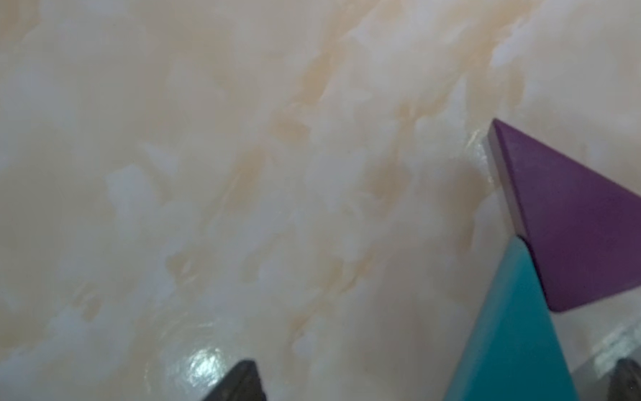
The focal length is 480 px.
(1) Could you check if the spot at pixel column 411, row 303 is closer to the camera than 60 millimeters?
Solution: nope
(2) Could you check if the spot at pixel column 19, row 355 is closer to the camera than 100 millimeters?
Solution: nope
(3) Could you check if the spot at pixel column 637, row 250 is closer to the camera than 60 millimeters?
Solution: nope
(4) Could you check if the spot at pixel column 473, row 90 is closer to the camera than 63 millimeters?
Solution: nope
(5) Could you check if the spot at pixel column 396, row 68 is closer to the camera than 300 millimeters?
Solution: yep
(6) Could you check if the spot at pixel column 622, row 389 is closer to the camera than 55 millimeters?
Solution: nope
